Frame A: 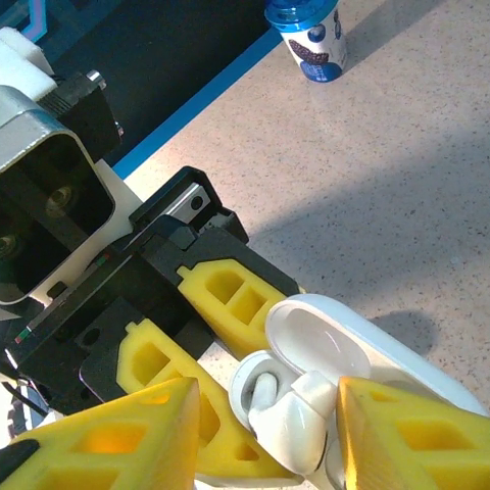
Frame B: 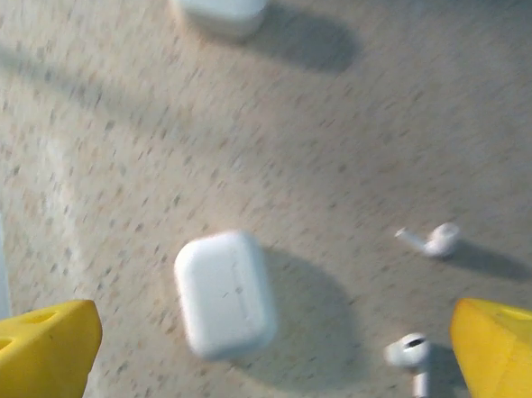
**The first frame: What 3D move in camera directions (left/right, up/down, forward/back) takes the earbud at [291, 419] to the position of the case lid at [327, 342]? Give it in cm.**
right: 1.0 centimeters, then up: 1.5 centimeters, then forward: 0.9 centimeters

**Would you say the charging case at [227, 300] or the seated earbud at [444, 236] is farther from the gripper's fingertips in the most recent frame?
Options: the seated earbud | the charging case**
the seated earbud

